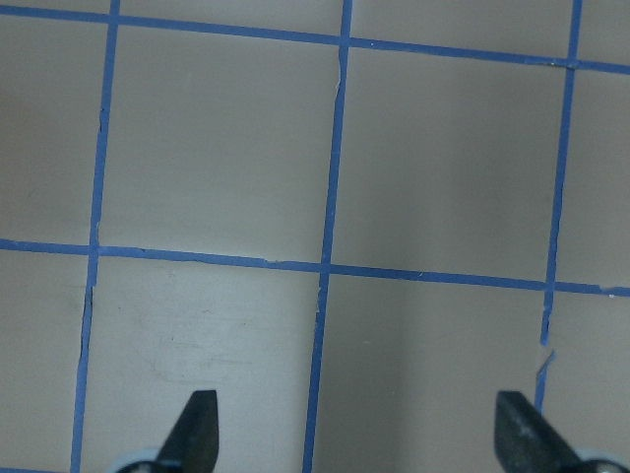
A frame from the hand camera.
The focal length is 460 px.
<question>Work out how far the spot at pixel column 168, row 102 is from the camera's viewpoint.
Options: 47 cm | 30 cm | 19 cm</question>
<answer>47 cm</answer>
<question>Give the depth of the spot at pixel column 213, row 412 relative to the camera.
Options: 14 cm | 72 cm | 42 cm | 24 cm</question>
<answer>14 cm</answer>
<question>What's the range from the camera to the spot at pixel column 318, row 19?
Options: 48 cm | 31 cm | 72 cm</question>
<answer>48 cm</answer>
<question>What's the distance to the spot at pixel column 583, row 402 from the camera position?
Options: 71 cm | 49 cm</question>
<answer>49 cm</answer>
